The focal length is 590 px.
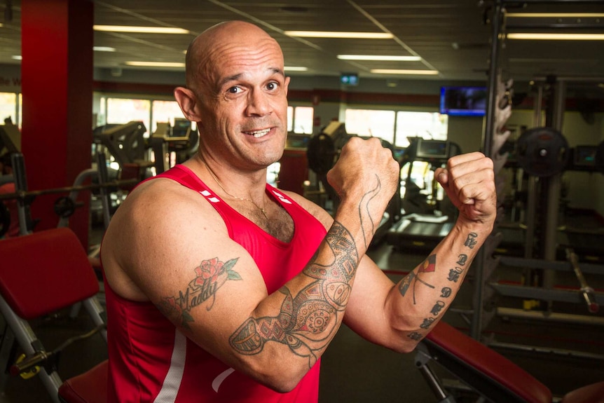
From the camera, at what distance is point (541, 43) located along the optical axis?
7.04 m

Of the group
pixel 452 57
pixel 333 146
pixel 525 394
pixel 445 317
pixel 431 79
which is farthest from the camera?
pixel 431 79

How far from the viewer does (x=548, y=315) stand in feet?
10.9

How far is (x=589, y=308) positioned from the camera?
9.18ft

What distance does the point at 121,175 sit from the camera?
254 inches

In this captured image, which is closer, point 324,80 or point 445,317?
point 445,317

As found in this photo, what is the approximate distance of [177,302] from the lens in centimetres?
93

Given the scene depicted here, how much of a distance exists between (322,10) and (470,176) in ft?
15.2

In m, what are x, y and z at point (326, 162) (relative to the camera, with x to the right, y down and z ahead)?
(0.28, -0.44, 6.64)

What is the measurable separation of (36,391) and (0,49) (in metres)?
8.47

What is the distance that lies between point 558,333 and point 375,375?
5.55 ft

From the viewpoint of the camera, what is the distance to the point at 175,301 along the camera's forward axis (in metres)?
0.93

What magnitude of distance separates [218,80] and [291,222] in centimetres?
34

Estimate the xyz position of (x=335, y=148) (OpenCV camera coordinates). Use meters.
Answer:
(0.38, -0.61, 6.75)

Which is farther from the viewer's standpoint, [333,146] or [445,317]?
[333,146]

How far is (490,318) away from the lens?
3240 millimetres

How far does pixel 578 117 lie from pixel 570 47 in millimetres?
4744

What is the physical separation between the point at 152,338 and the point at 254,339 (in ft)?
0.76

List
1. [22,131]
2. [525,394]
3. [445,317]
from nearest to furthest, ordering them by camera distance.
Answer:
1. [525,394]
2. [445,317]
3. [22,131]

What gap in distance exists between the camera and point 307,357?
0.91 metres

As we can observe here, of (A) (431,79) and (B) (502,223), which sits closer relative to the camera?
(B) (502,223)

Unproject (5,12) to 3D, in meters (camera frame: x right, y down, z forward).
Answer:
(-2.50, -1.59, 4.94)

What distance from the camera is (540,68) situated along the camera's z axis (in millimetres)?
9539
